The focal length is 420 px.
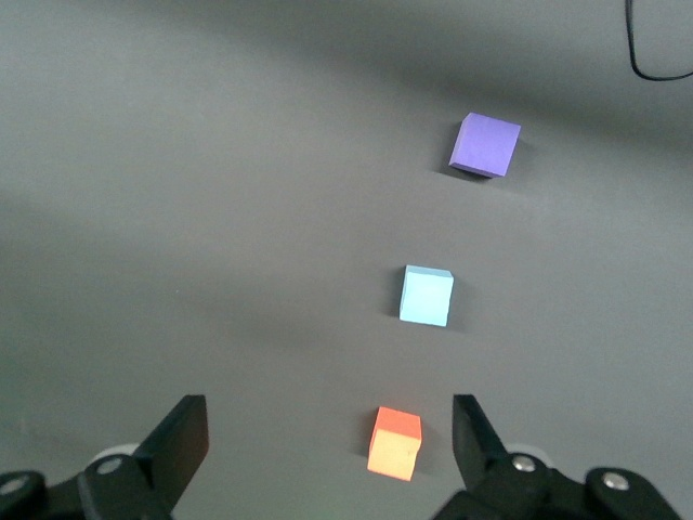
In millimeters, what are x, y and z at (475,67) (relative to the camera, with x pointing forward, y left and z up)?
(528, -161, 246)

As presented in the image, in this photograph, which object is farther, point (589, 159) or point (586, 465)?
point (586, 465)

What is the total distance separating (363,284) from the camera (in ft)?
1.924

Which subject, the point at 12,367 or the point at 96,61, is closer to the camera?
the point at 96,61

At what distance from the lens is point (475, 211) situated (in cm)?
55.5

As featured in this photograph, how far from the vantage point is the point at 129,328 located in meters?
0.637

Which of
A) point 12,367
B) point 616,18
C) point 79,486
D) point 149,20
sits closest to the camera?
point 79,486

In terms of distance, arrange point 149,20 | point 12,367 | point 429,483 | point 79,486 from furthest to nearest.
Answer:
point 12,367 → point 429,483 → point 149,20 → point 79,486

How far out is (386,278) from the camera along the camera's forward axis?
582 millimetres

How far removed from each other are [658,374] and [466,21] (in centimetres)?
53.0

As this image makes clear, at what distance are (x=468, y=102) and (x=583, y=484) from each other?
0.514m

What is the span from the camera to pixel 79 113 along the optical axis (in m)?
0.595

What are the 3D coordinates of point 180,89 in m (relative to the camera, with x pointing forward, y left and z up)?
(0.574, 0.233, 0.238)

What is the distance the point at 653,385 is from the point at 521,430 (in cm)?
18.5

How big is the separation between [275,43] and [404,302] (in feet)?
1.243

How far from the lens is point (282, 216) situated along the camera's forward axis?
0.585 m

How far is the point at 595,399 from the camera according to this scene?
57.4 cm

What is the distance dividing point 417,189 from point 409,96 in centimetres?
11.9

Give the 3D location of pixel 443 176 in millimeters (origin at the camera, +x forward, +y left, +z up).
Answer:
(553, -124, 113)

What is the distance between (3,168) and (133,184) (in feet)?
0.682

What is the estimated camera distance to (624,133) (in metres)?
0.521

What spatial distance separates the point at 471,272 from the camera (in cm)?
56.8

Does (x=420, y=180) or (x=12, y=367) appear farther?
(x=12, y=367)
